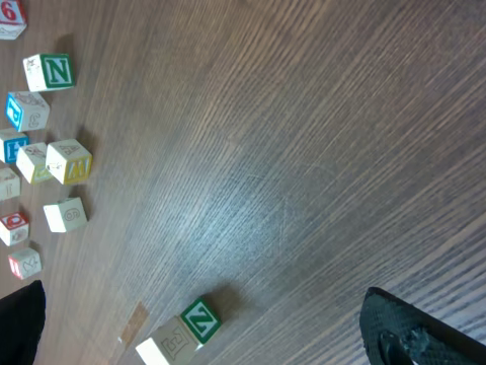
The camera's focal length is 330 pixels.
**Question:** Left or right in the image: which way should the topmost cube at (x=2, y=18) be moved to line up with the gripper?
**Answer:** right

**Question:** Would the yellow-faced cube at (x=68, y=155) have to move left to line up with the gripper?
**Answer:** No

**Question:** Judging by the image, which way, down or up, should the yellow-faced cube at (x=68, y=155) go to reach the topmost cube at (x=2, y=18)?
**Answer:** up

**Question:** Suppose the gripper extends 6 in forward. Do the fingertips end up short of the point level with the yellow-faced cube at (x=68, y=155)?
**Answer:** Yes

